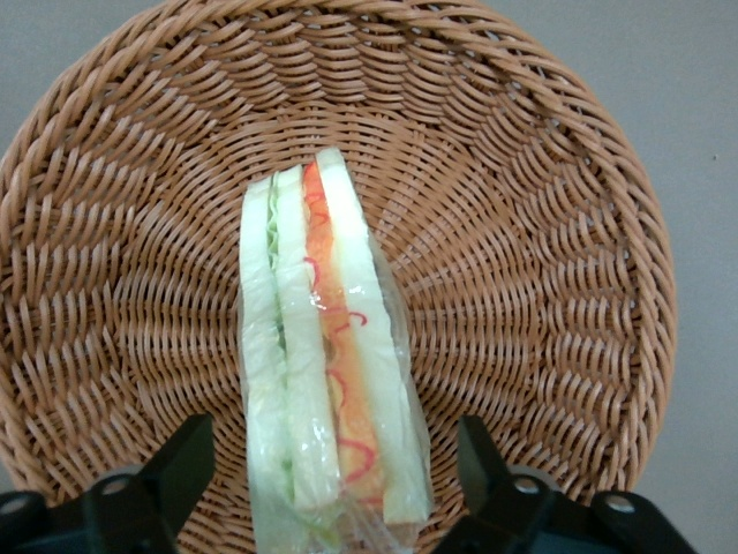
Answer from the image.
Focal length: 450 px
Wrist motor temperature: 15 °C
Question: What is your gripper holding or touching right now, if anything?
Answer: My gripper is open and doesn't appear to be holding anything.

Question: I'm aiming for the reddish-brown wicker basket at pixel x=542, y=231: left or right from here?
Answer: Right

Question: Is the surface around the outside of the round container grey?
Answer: Yes, it is grey.

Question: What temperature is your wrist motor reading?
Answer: My wrist motor is reading 15 °C.

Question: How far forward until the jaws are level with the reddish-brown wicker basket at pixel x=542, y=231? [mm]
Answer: 62 millimeters

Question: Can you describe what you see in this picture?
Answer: A sandwich in clear plastic wrap lies in a round brown wicker basket on a grey surface, with two black gripper fingers at the bottom edge.

